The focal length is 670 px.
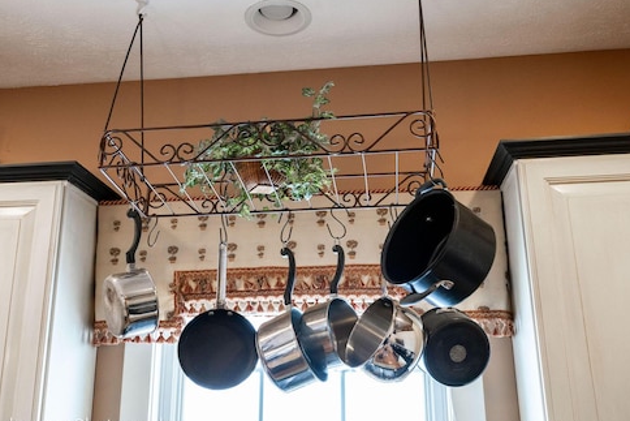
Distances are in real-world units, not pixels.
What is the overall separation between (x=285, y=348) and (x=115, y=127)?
1.05 m

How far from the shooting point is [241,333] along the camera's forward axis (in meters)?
1.87

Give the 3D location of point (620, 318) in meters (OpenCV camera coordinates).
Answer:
(0.72, 0.26, 1.63)

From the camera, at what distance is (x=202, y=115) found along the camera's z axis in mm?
2277

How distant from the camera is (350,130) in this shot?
86.8 inches

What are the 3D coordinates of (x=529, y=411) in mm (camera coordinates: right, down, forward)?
(559, 524, 1797)

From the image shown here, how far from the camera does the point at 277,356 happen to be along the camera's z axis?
1715 millimetres

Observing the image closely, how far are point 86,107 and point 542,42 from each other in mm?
1536

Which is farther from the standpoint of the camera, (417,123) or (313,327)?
(417,123)

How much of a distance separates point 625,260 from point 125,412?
1471 mm

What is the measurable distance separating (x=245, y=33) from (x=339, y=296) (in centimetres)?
86

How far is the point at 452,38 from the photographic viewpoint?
2120mm

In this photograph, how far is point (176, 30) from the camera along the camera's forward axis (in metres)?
2.05

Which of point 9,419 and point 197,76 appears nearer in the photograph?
point 9,419

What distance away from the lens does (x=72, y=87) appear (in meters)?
2.35

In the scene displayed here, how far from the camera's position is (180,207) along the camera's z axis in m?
2.12

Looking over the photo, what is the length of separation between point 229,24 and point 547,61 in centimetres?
103

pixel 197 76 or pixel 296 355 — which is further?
pixel 197 76

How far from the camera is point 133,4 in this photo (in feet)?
6.29

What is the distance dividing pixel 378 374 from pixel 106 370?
91 centimetres

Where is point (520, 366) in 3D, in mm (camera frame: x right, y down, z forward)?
(562, 428, 1882)
